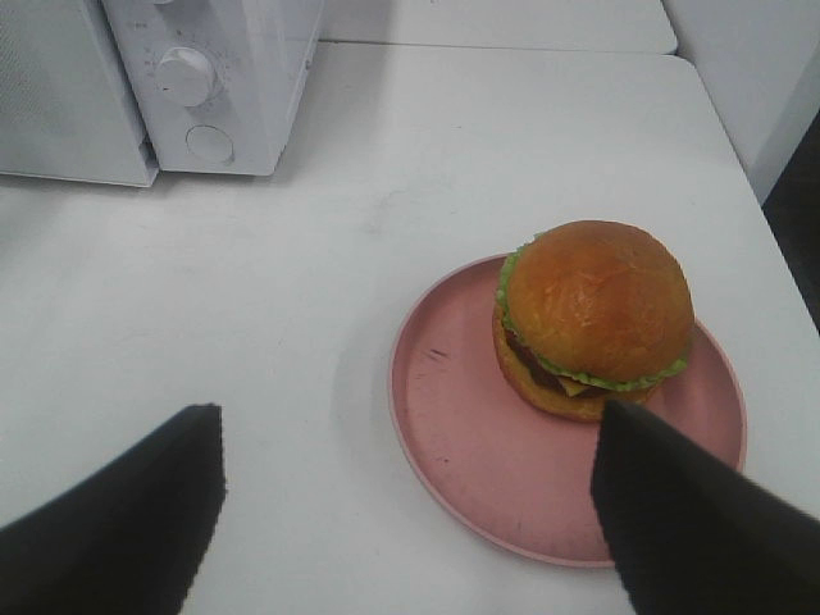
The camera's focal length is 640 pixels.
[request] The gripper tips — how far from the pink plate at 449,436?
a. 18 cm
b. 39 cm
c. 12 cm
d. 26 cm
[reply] d
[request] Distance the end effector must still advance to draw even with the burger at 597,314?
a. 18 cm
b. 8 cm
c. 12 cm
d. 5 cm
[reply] a
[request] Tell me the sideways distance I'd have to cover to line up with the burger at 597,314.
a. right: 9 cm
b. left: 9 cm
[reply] a
